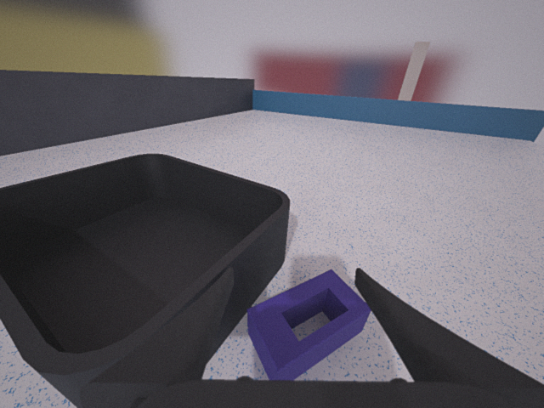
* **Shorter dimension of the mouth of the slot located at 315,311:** 2.0 cm
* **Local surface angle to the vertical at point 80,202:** 0 degrees
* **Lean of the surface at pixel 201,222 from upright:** 90 degrees
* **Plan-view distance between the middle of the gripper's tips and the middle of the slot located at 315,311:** 1.8 cm
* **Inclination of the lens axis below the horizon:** 30 degrees
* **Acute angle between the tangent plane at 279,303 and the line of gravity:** 90 degrees
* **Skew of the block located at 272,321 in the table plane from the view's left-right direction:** 30 degrees
